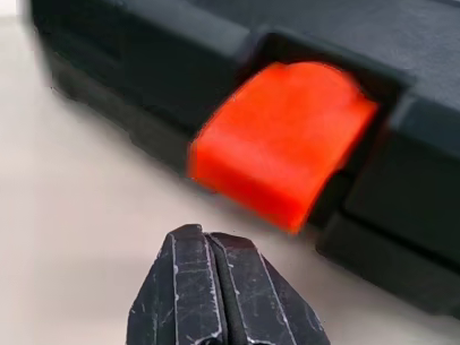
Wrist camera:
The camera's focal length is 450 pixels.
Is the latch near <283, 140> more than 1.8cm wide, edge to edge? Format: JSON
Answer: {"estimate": true}
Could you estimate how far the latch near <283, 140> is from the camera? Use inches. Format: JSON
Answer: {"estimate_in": 3.6}
